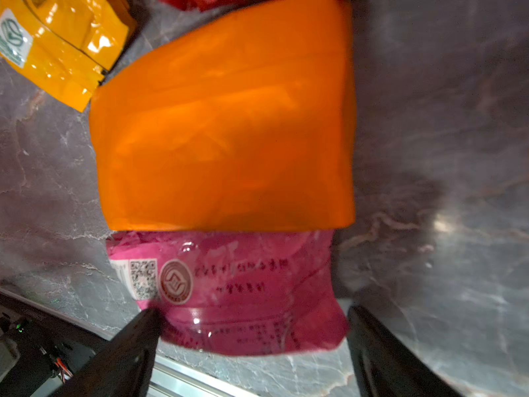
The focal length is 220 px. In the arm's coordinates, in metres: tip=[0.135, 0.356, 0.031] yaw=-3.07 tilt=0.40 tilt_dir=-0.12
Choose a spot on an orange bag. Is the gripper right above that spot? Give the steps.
Orange bag: pixel (230, 95)
Going straight down, the gripper lands at: (267, 286)
Offset right in the picture ≈ -0.005 m
Offset up in the picture ≈ 0.084 m
Picture right, in the arm's axes = (cos(yaw), sin(yaw)) = (cos(-3.07), sin(-3.07)) = (-0.997, -0.072)
Picture up, in the arm's axes = (-sin(yaw), cos(yaw)) = (0.072, -0.997)
Move = offset right * picture right + offset up * picture up = -0.005 * (-0.997, -0.072) + 0.084 * (0.072, -0.997) = (0.011, -0.083) m
Target = tip + move = (0.135, 0.356) + (0.011, -0.083) = (0.146, 0.273) m
Length of the move = sqrt(0.011^2 + (-0.083)^2) = 0.084 m
Lined up (within 0.02 m)? 0.084 >= 0.02, so no
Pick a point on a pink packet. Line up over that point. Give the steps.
Pink packet: pixel (239, 290)
Going straight down, the gripper lands at: (267, 286)
Offset right in the picture ≈ 0.000 m
Offset up in the picture ≈ 0.027 m
Picture right, in the arm's axes = (cos(yaw), sin(yaw)) = (cos(-3.07), sin(-3.07)) = (-0.997, -0.072)
Picture up, in the arm's axes = (-sin(yaw), cos(yaw)) = (0.072, -0.997)
Move = offset right * picture right + offset up * picture up = 0.000 * (-0.997, -0.072) + 0.027 * (0.072, -0.997) = (0.002, -0.027) m
Target = tip + move = (0.135, 0.356) + (0.002, -0.027) = (0.137, 0.329) m
Length of the move = sqrt(0.002^2 + (-0.027)^2) = 0.027 m
Lined up before moving (within 0.02 m)? 0.027 >= 0.02, so no
